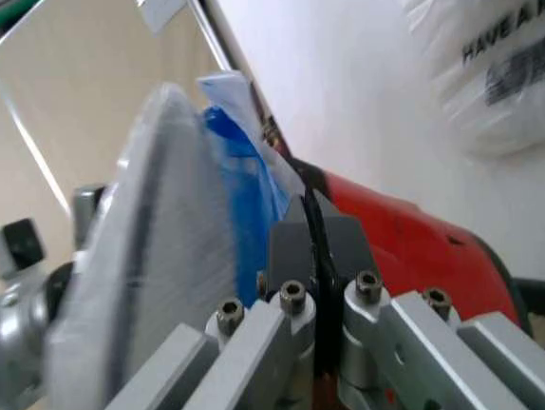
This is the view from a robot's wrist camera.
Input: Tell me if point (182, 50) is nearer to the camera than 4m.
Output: Yes.
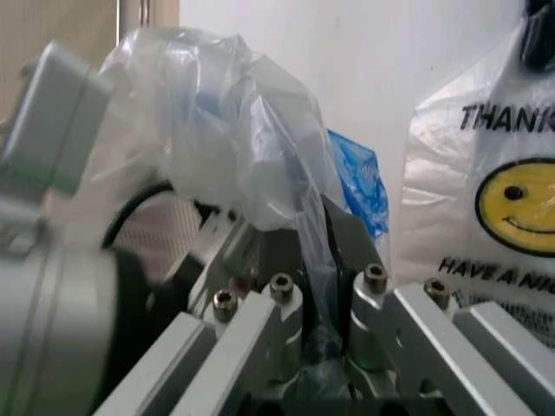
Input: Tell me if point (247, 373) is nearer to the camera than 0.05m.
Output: No.
